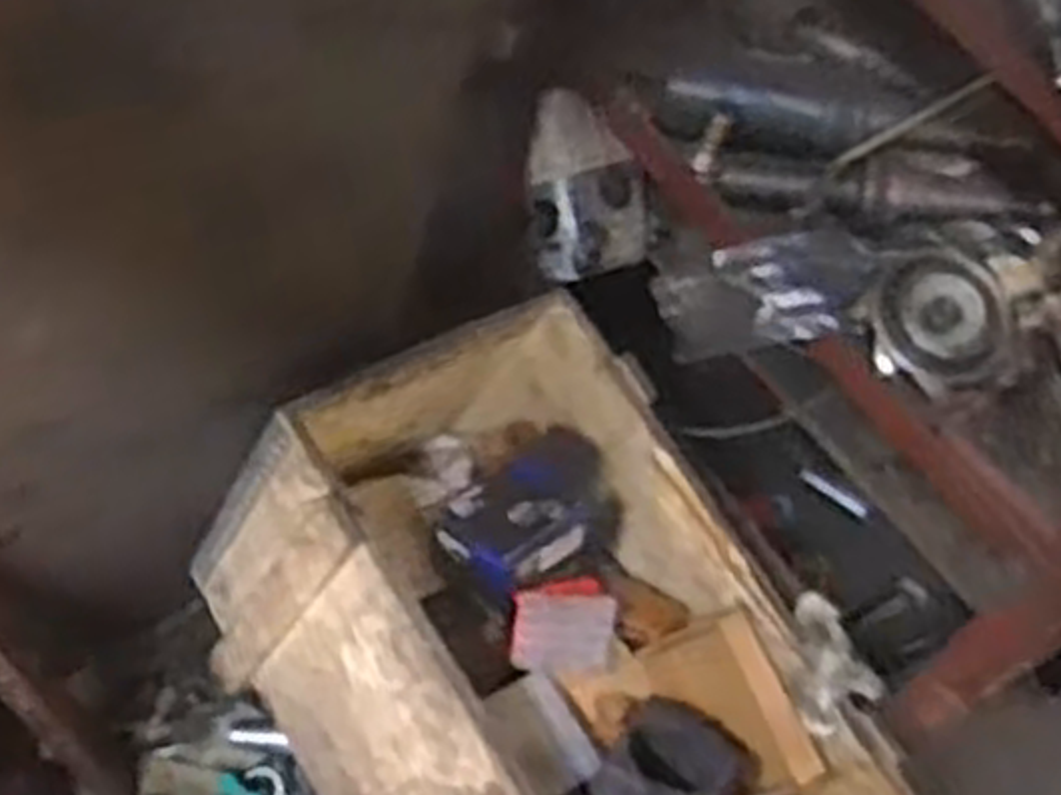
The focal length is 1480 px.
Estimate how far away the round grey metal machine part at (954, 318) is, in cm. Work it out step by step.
Edge pixels: (871, 320), (1016, 321)
Physical size ≈ 9.0 cm
Apparent size = √((1016 - 871)² + (321 - 320)²) = 145 px
Depth = focal length × physical size / apparent size = 1480 × 9.0 / 145 = 91.9 cm
